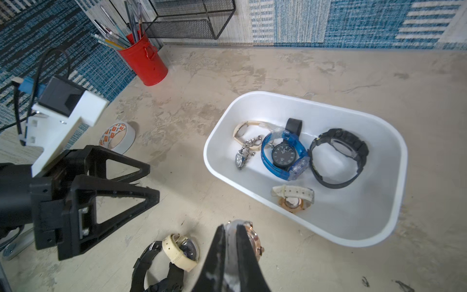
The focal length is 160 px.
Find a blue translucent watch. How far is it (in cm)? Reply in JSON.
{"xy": [297, 168], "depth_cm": 24.1}
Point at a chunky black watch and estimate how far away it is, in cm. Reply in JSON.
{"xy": [343, 140], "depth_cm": 23.1}
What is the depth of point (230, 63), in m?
0.48
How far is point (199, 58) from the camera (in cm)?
54.3
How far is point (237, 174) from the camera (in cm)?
29.8
